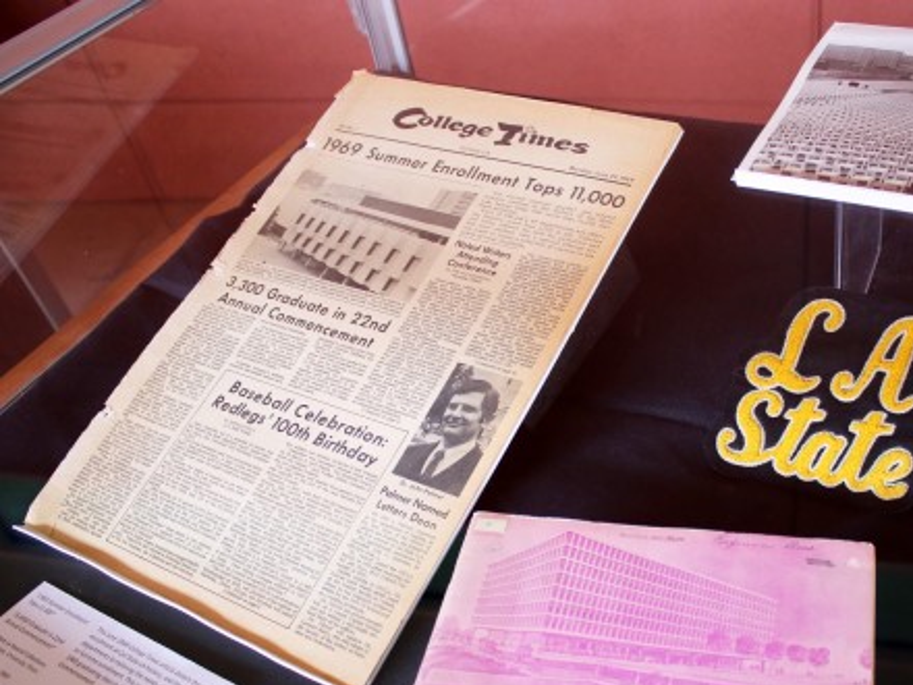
**Camera-to-black and white building photo in newspaper at 362,233 range in centimeters? Leave out the unit.**
107.0

**Camera-to-portrait photo of man in newspaper at 453,434 range in centimeters? Leave out the unit.**
94.5

**Camera-to-yellow felt la state patch range in centimeters? Leave out the unit.**
94.1

**Camera-to-newspaper at 353,366 range in centimeters? Leave out the unit.**
99.1

**Camera-to-surface at 887,185 range in centimeters? Leave out the unit.**
89.7

**Camera-to-surface at 739,283 range in centimeters? Leave out the unit.**
110.8

**distance from camera to the surface at 409,287 in centimeters? Leave out the unit.**
103.2

